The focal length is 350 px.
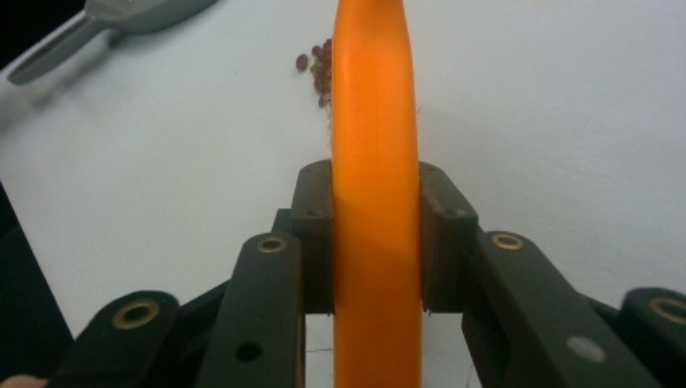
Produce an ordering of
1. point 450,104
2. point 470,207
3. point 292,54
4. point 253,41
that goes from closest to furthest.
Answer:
point 470,207, point 450,104, point 292,54, point 253,41

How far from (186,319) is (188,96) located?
28.4 cm

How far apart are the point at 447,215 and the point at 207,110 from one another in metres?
0.26

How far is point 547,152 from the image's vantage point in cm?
18.2

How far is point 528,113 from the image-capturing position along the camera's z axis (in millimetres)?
197

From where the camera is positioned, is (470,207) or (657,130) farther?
(657,130)

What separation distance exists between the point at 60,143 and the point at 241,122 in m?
0.20

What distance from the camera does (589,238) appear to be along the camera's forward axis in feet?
0.51

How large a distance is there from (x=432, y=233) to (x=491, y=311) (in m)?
0.02

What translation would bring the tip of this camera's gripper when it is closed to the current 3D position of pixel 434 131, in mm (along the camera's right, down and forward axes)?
(46, -46, 97)

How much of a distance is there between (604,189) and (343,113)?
0.15 meters

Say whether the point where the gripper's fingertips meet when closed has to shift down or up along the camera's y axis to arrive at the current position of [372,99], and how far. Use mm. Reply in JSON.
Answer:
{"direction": "up", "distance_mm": 29}

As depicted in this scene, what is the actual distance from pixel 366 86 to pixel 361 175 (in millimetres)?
19

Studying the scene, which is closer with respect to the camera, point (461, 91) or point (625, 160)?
point (625, 160)

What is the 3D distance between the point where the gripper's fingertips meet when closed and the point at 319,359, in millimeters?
88

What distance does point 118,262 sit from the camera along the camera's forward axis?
0.757ft

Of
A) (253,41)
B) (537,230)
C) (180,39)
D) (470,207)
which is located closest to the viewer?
(470,207)

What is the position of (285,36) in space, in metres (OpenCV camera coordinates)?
(-0.049, -0.140, 0.307)

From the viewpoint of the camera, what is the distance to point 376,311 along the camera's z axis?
8.4 centimetres

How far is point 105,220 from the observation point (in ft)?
0.84

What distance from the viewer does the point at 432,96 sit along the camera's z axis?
0.22 m

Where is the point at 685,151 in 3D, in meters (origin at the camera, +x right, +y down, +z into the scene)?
(0.160, -0.020, 0.163)

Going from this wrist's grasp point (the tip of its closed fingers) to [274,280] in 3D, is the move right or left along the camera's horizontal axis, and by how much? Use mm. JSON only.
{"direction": "left", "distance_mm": 21}

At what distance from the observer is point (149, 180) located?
26.5cm

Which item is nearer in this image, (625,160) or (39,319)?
(625,160)

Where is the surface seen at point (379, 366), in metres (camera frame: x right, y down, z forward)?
(0.009, 0.041, 0.084)

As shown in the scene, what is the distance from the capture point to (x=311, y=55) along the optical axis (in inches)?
11.09
